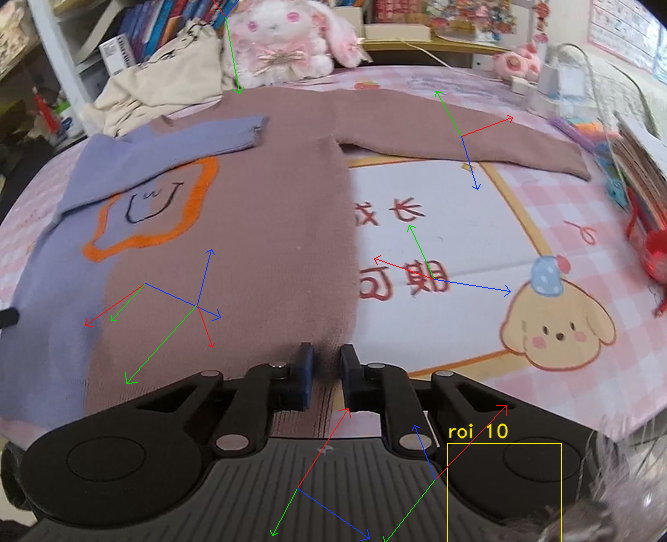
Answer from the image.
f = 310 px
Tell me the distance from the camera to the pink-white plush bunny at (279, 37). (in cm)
about 36.0 cm

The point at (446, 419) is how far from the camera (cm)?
about 7.2 cm

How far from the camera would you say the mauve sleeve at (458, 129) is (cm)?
about 28.7 cm

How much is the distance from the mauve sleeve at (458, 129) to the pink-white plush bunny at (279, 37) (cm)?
about 29.9 cm

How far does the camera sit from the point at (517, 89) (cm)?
about 36.3 cm

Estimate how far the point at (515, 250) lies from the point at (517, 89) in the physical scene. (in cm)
about 37.4 cm

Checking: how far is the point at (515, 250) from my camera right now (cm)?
about 19.8 cm

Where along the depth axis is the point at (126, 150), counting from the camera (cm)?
about 35.1 cm

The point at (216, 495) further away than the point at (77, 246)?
no

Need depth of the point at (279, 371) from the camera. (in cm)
about 9.6 cm

